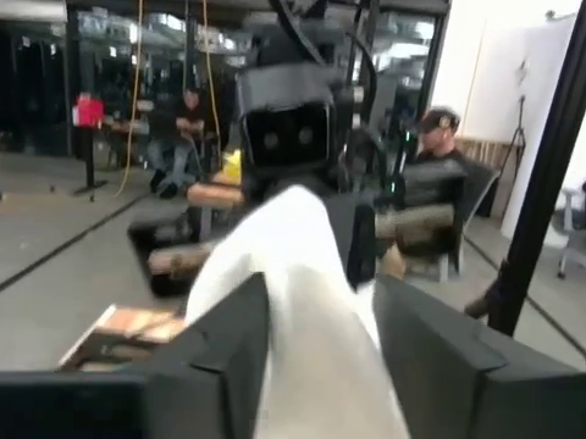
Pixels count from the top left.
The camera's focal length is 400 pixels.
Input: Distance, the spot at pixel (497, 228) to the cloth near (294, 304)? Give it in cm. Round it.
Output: 506
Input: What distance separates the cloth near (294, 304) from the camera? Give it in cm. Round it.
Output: 11
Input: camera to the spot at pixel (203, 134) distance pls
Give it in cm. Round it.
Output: 433
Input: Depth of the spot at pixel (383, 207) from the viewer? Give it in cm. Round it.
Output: 23
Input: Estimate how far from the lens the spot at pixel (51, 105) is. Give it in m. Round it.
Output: 4.58
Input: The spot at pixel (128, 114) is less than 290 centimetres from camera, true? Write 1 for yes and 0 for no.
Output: 0
